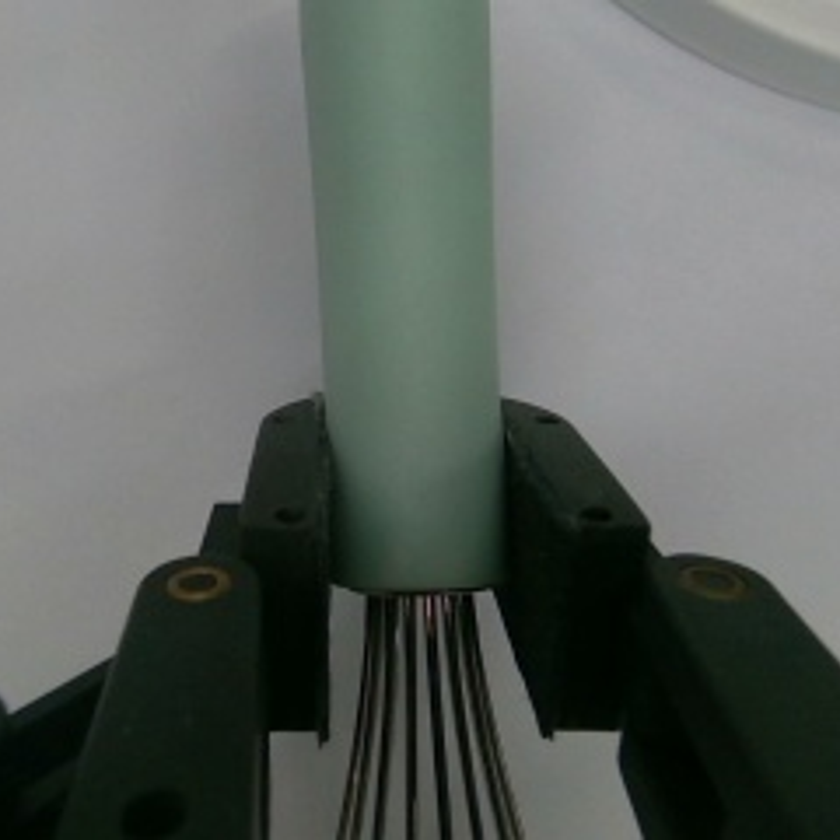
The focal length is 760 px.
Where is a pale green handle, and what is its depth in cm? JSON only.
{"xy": [393, 50], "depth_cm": 8.2}
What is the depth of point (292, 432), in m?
0.093
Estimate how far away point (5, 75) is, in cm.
14.5
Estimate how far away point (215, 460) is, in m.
0.134
